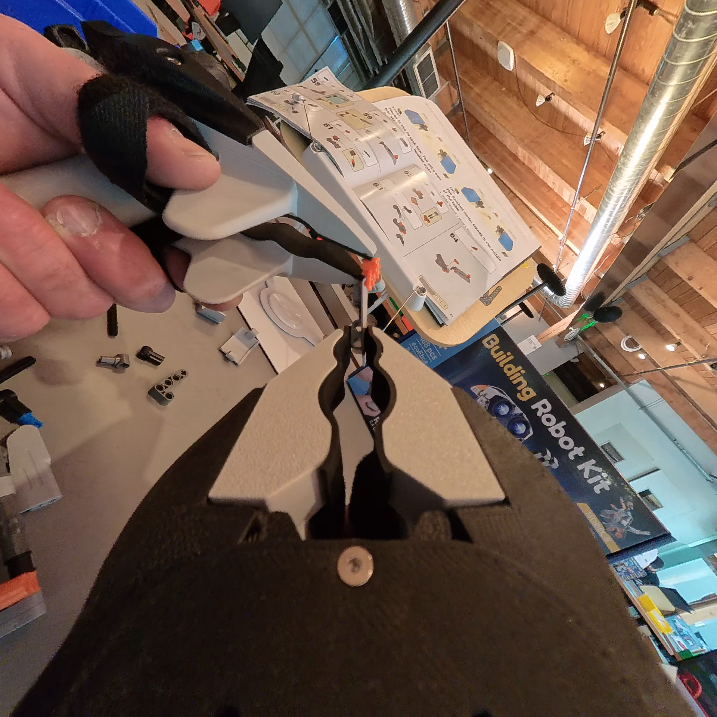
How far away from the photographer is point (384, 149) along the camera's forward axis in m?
0.353

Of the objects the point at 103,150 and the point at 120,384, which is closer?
the point at 103,150

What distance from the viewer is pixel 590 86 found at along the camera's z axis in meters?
2.952

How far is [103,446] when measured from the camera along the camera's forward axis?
169 millimetres

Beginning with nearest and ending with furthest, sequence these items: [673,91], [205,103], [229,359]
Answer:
1. [205,103]
2. [229,359]
3. [673,91]

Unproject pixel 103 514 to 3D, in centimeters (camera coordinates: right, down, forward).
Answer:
(-12.9, 7.9, 15.2)

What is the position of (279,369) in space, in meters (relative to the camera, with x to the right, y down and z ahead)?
(-0.090, 0.013, 0.344)

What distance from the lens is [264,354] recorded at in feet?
1.124

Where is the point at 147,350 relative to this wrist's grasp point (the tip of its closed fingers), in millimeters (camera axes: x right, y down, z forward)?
(-153, 9, 65)

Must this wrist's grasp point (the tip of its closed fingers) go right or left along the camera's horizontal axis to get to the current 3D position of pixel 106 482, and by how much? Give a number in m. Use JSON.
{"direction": "left", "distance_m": 0.135}

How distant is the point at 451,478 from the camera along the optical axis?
0.068 metres

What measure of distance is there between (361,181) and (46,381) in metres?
0.324

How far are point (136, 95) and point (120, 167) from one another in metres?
0.021

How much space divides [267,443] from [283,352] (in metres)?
0.305

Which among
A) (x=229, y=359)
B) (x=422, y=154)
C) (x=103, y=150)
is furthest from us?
(x=422, y=154)

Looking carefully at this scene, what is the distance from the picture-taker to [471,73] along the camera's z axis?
15.826ft

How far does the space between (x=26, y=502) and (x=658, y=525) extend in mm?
456

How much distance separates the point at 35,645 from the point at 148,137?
19.0 centimetres

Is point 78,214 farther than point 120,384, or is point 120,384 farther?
point 120,384

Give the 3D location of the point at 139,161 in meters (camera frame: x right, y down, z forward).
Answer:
(-0.069, -0.062, 0.095)

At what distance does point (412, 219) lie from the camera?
0.351 m

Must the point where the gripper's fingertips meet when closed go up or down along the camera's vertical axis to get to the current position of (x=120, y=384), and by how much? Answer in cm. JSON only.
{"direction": "down", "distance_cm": 3.2}

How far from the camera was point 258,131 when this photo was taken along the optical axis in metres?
0.119

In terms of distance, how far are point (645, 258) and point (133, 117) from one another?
4846mm

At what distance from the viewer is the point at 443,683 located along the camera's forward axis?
3.8cm

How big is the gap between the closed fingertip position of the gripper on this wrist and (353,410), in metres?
0.295

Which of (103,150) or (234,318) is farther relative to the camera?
(234,318)
